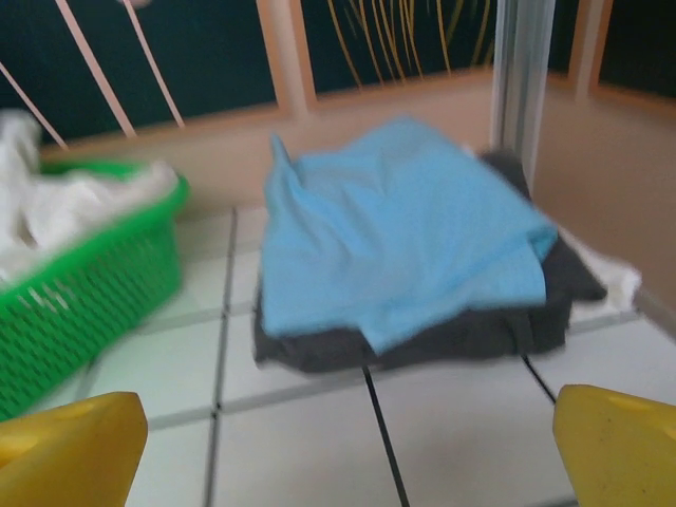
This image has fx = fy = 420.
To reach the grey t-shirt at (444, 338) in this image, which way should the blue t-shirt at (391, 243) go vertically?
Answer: Down
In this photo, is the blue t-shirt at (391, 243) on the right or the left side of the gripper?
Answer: Right
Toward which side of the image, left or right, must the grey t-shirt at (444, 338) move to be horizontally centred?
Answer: Left
